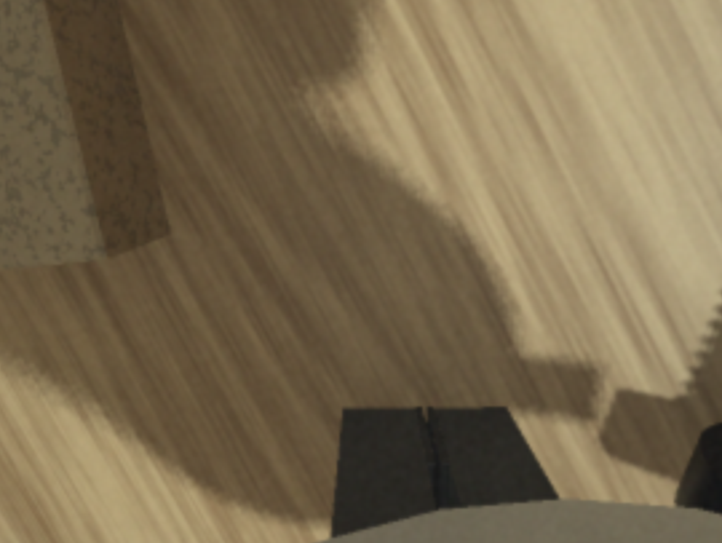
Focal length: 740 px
Can you tell if the spot at (284, 250) is more than 30 centimeters away from the camera? Answer yes or no.
=> No.
The spot at (359, 351) from the spot at (225, 453), distance?
=> 4.0 centimeters.
Would the spot at (225, 105) be farther from the viewpoint than the spot at (225, 453)? Answer yes or no.
=> No.
Measure the spot at (225, 105) to the spot at (14, 464), straight line.
=> 10.6 centimeters.
Is the separation between the spot at (14, 464) and the camera under 30 centimeters? Answer yes or no.
=> Yes.
Give the depth of the spot at (359, 351) relative to the camera.
=> 13.9 centimeters.
Depth of the spot at (319, 426) from the viewer?
=> 14.7 centimeters.
